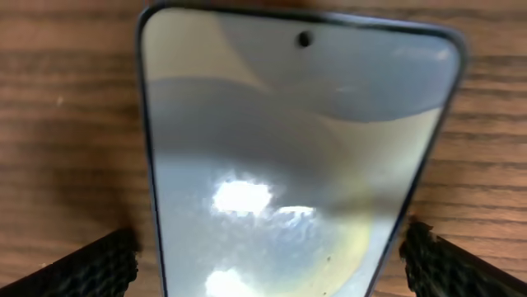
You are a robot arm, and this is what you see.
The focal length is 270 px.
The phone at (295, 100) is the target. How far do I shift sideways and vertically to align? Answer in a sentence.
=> For the TCP to aim directly at the phone, the required in-plane correction is 9 mm to the right and 52 mm up.
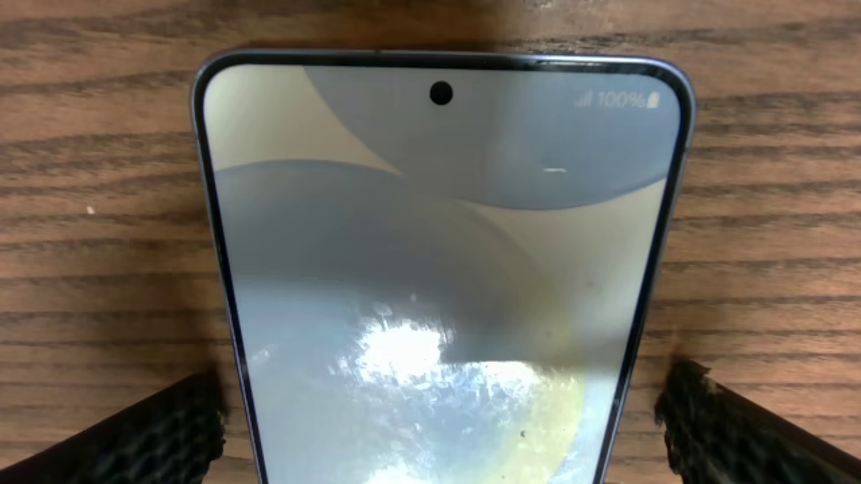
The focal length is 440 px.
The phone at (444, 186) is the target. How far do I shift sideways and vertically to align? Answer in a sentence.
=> For the TCP to aim directly at the phone, the required in-plane correction is 3 mm to the right and 47 mm up.
